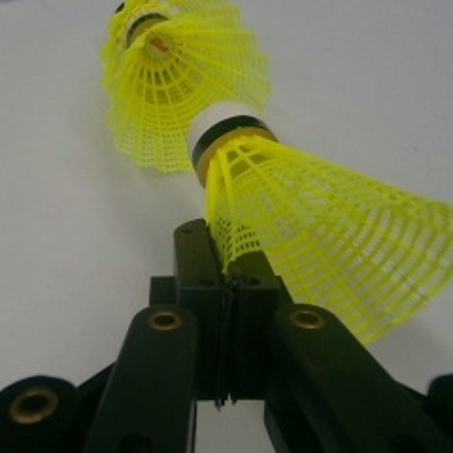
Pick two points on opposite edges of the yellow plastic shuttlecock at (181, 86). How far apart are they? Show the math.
Physical size ≈ 7.2 cm
Edges: (104, 86), (268, 86)
Size in the image = 268 − 104 = 164 px
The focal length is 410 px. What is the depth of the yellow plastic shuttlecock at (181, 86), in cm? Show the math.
Depth = focal length × physical size / size in the image = 410 × 7.2 / 164 = 18.0 cm
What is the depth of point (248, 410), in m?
0.127
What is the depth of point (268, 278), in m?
0.079
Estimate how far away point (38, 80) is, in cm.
21.7
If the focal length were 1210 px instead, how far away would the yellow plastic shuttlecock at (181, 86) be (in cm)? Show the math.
Depth = focal length × physical size / size in the image = 1210 × 7.2 / 164 = 53.1 cm
